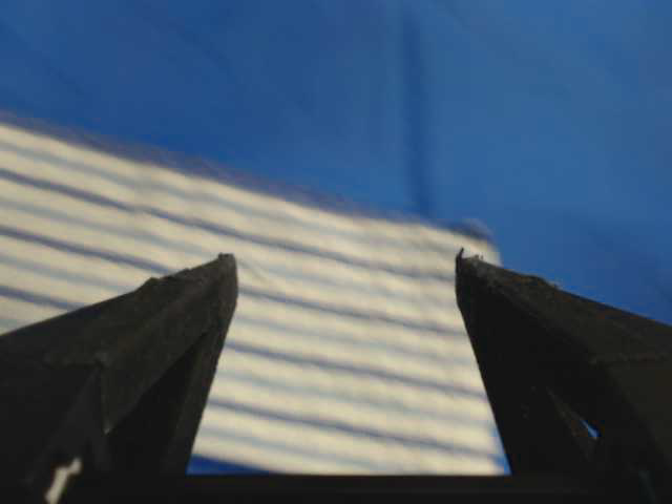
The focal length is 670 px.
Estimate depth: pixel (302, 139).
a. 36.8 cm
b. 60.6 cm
a

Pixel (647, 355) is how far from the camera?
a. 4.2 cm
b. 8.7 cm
b

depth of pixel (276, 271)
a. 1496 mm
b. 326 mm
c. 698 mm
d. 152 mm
b

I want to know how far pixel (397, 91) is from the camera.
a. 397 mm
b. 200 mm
a

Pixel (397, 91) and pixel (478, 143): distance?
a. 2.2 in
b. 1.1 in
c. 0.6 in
a

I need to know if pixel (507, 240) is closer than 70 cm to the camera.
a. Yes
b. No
a

